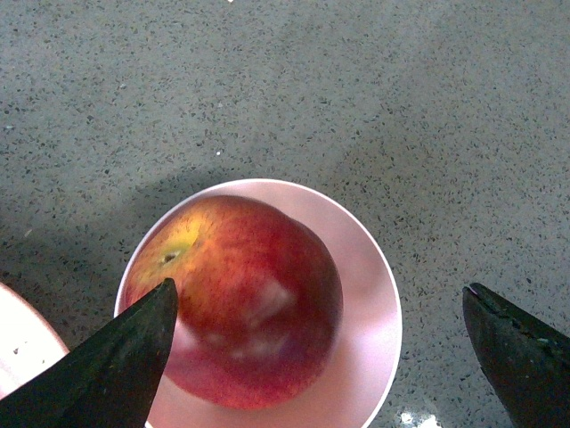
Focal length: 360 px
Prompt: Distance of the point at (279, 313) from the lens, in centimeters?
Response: Around 10.5cm.

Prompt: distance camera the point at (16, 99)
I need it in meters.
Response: Around 0.199m.

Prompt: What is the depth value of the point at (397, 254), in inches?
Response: Around 8.3in.

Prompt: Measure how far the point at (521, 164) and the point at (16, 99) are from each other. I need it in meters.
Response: Around 0.333m.

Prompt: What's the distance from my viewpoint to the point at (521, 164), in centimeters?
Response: Around 25.9cm.

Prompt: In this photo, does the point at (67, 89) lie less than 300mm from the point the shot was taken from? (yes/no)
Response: Yes.

